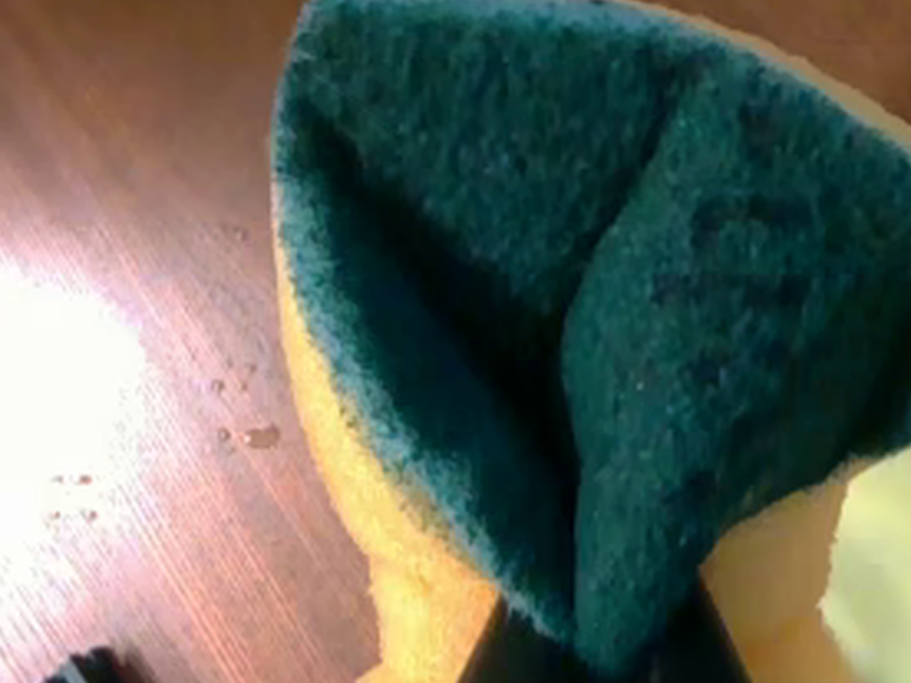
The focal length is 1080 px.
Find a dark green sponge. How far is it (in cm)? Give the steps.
Pixel: (661, 298)
Endpoints: (348, 396), (850, 118)
Apparent span = sqrt((850 - 348)^2 + (396 - 118)^2) = 574 px
Real span: about 4.6 cm
Distance = focal length * real span / apparent span = 1080 * 4.6 / 574 = 8.7 cm
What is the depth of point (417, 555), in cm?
8.8
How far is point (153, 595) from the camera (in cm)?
42.9
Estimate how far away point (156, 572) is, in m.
0.43
